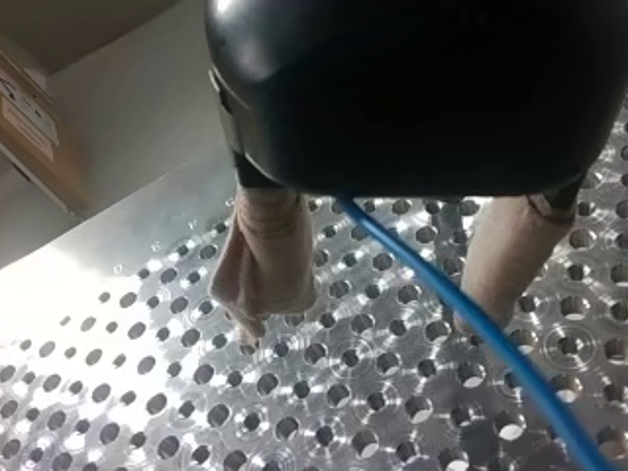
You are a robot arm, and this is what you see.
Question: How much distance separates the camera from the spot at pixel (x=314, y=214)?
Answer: 10.1 inches

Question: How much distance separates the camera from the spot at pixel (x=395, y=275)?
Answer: 8.6 inches

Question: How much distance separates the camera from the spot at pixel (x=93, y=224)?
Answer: 12.3 inches

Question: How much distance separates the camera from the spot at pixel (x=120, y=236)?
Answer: 11.7 inches

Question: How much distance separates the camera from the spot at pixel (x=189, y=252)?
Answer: 10.7 inches

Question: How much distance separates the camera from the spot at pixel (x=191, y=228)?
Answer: 11.1 inches

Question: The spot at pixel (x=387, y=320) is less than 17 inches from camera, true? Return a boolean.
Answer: true

